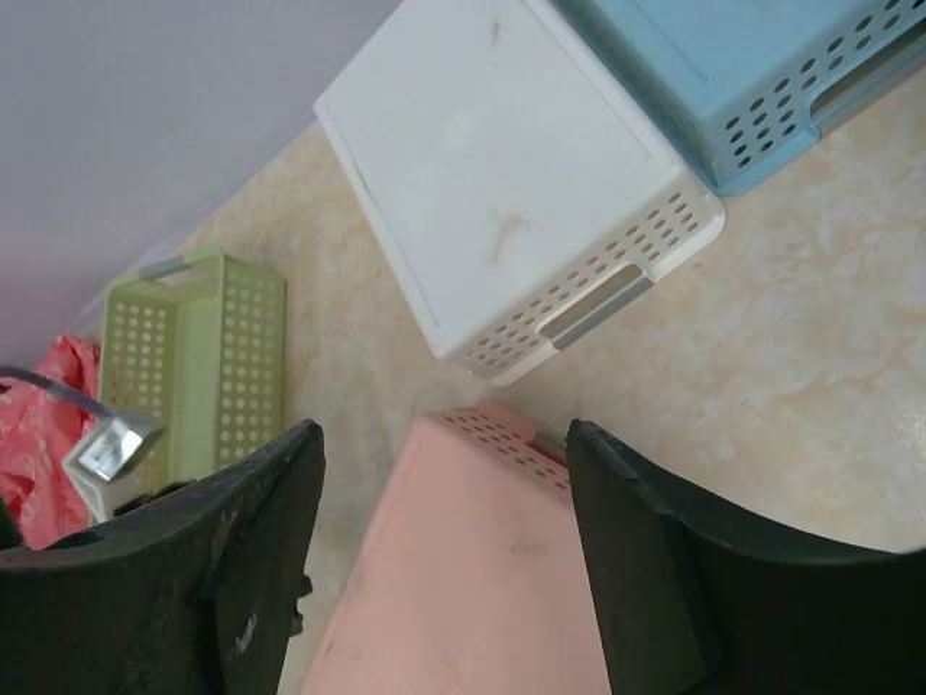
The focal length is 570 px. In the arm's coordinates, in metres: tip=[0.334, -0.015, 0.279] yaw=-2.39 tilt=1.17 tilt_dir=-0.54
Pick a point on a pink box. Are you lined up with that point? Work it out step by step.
Pink box: pixel (468, 597)
Where the gripper would land if it went straight down: (673, 457)
Offset right in the picture ≈ -0.108 m
Offset up in the picture ≈ -0.085 m
Picture right, in the arm's axes = (cos(yaw), sin(yaw)) = (cos(-2.39), sin(-2.39)) = (-0.731, -0.683)
Picture up, in the arm's axes = (-sin(yaw), cos(yaw)) = (0.683, -0.731)
Move = offset right × picture right + offset up × picture up = -0.108 × (-0.731, -0.683) + (-0.085) × (0.683, -0.731) = (0.021, 0.136) m
New position = tip + move = (0.334, -0.015) + (0.021, 0.136) = (0.355, 0.121) m
Distance to move = √(0.021² + 0.136²) = 0.138 m
Lined up (within 0.02 m)? 0.138 ≥ 0.02, so no
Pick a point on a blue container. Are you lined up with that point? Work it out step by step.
Blue container: pixel (744, 80)
Where the gripper would land if it went straight down: (673, 457)
Offset right in the picture ≈ 0.070 m
Offset up in the picture ≈ 0.191 m
Picture right, in the arm's axes = (cos(yaw), sin(yaw)) = (cos(-2.39), sin(-2.39)) = (-0.731, -0.683)
Picture up, in the arm's axes = (-sin(yaw), cos(yaw)) = (0.683, -0.731)
Move = offset right × picture right + offset up × picture up = 0.070 × (-0.731, -0.683) + 0.191 × (0.683, -0.731) = (0.079, -0.187) m
New position = tip + move = (0.334, -0.015) + (0.079, -0.187) = (0.413, -0.202) m
Distance to move = √(0.079² + (-0.187)²) = 0.203 m
Lined up (within 0.02 m)? 0.203 ≥ 0.02, so no
